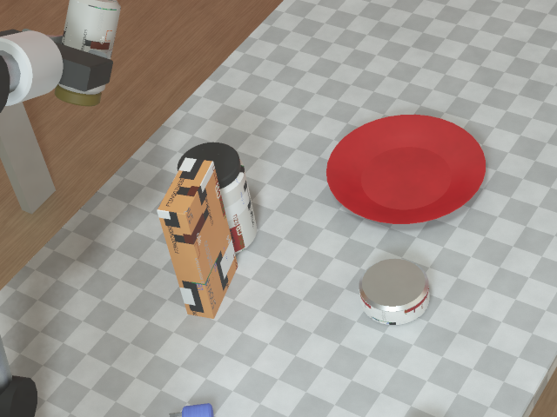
Tell me the distance between the camera and the plate at pixel [406, 168]. 5.1 ft
Which sits further from the lens, the box at pixel [198, 237] or the spot at [333, 159]? the spot at [333, 159]
Judging from the image, how far is the can at pixel [394, 291] from the plate at pixel [406, 168]? 0.8 ft
At what distance from the camera does the can at pixel [394, 291] appear? 4.5 ft
Which one is deeper in the image, the spot at [337, 174] or the spot at [55, 111]? the spot at [55, 111]
Between the spot at [135, 5] and the spot at [373, 326], which is at greater depth? the spot at [135, 5]
